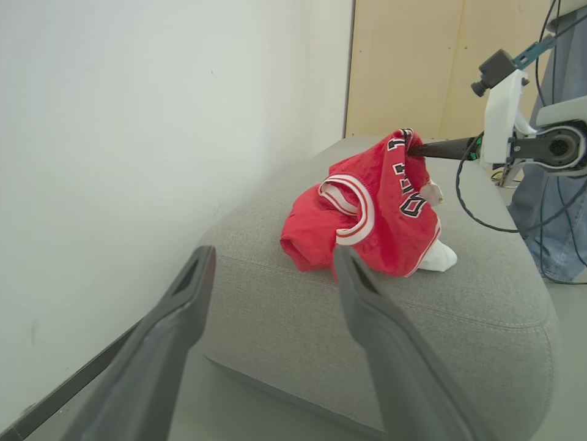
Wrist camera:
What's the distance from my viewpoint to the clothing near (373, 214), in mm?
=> 375 mm from the camera.
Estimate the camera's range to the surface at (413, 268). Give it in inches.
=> The camera is 13.7 in from the surface at (413, 268).
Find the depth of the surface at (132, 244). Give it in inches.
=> Somewhere near 26.0 in.
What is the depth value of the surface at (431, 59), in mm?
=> 1800 mm.
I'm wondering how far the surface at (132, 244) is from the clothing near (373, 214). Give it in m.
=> It's about 0.553 m.
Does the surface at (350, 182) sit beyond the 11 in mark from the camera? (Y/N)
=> Y
